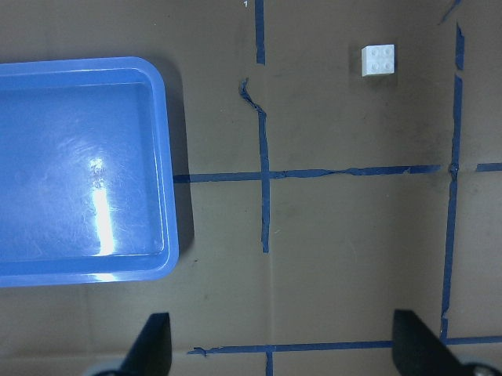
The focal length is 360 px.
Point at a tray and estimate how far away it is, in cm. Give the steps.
Location: (79, 172)
Edge pixels: (78, 60), (90, 283)
Size in the image = sqrt((90 - 78)^2 + (283 - 60)^2) = 223 px
Physical size ≈ 26.4 cm
Distance from the camera = focal length * physical size / size in the image = 360 * 26.4 / 223 = 42.6 cm
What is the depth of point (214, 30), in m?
0.428
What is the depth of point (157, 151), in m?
0.450
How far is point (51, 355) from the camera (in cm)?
50.4
